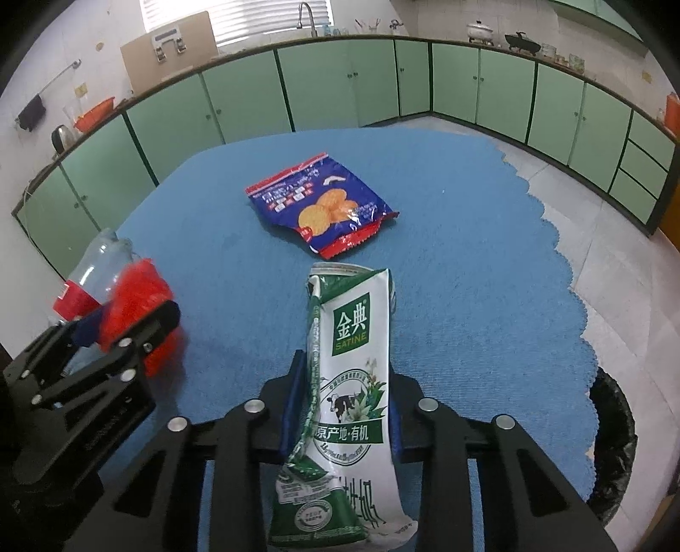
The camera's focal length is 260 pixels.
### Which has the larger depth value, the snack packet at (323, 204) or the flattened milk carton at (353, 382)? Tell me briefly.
Farther: the snack packet

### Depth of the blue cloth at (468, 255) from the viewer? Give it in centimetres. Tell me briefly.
Looks like 16.0 centimeters.

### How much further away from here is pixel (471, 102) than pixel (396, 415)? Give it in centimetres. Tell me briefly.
by 140.0 centimeters

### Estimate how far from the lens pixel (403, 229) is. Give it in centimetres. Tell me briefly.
It's 18.4 centimeters away.

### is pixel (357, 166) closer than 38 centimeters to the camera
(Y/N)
Y

